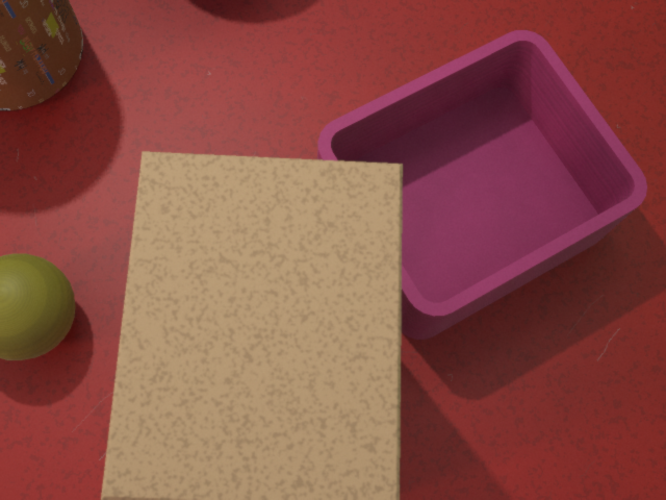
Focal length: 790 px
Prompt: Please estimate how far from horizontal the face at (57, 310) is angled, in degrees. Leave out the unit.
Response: 63

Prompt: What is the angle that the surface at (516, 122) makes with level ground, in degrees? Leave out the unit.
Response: 0

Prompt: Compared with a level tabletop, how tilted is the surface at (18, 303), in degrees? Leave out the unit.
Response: 22

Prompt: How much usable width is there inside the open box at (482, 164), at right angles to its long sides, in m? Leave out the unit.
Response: 0.081

